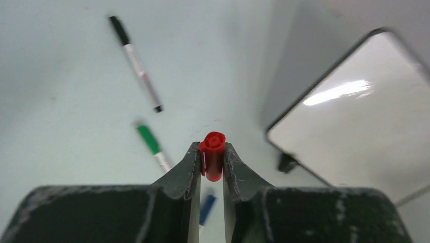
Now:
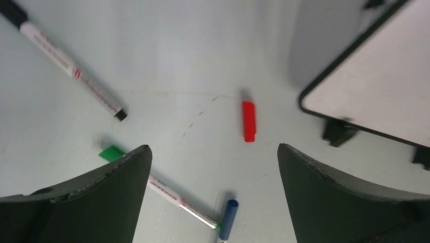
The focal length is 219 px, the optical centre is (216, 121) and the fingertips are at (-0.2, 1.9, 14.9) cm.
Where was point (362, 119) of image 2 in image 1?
[303, 156]
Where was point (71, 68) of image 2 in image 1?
[142, 72]
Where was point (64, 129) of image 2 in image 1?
[119, 106]
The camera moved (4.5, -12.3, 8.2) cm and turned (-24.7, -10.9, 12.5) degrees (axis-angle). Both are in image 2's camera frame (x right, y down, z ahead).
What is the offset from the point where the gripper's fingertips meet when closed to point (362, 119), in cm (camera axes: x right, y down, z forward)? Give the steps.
Same point in image 1: (303, 156)
Lens distortion: small
Corrected for the turn = (303, 156) rotated by (24.7, 10.9, -12.5) degrees = (357, 30)
Disparity in y = 30 - 119 = -89 px
Pixels from centre = 30 - 121 = -91 px
Depth = (focal length · move down - pixels from centre · move ahead) / disparity = (219 · (-12.3) - (-91) · 8.2) / (-89) = (-2693.7 - (-746.2)) / (-89) = -1947.5 / (-89) = 21.9 cm
Right of the camera ≈ 14.8 cm
Down from the camera ≈ -0.3 cm
From the fingertips = (right, down, depth) - fingertips = (14.8, -0.3, 21.9) - (-0.2, 1.9, 14.9) = (15.0, -2.2, 7.0) cm
Between the fingers? no
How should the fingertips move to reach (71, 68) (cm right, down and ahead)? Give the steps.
Same point in image 1: (142, 72)
Lens distortion: small
Corrected for the turn = (142, 72) rotated by (24.7, 10.9, -12.5) degrees = (155, -22)
Disparity in y = -22 - 68 = -90 px
Pixels from centre = -22 - 121 = -143 px
Depth = (focal length · move down - pixels from centre · move ahead) / disparity = (219 · (-12.3) - (-143) · 8.2) / (-90) = (-2693.7 - (-1172.6)) / (-90) = -1521.1 / (-90) = 16.9 cm
Right of the camera ≈ -11.4 cm
Down from the camera ≈ -4.2 cm
From the fingertips = (right, down, depth) - fingertips = (-11.4, -4.2, 16.9) - (-0.2, 1.9, 14.9) = (-11.2, -6.1, 2.0) cm
Between the fingers? no
